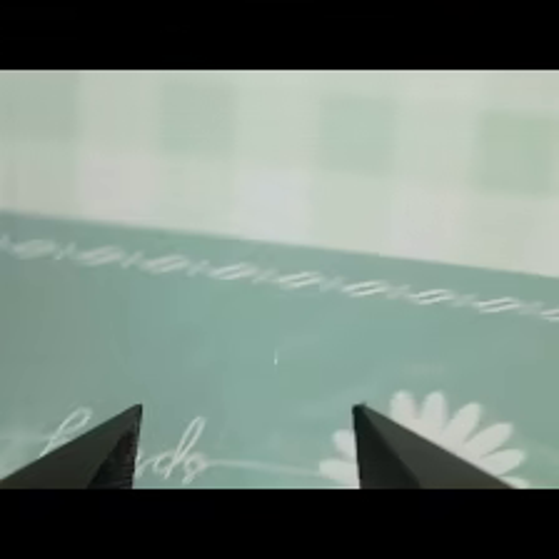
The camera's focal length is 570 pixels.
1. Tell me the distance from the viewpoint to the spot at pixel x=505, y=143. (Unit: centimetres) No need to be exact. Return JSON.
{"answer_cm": 30}
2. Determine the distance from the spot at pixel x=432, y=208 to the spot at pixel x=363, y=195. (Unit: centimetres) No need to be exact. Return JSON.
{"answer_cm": 4}
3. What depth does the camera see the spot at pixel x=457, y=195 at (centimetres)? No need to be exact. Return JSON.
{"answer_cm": 30}
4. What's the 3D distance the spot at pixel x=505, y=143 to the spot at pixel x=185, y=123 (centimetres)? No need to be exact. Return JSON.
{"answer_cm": 17}
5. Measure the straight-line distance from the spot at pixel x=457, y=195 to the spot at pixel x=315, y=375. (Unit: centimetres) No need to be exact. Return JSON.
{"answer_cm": 12}
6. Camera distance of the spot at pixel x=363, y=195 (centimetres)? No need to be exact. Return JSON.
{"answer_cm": 30}
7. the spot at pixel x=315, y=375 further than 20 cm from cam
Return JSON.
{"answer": true}
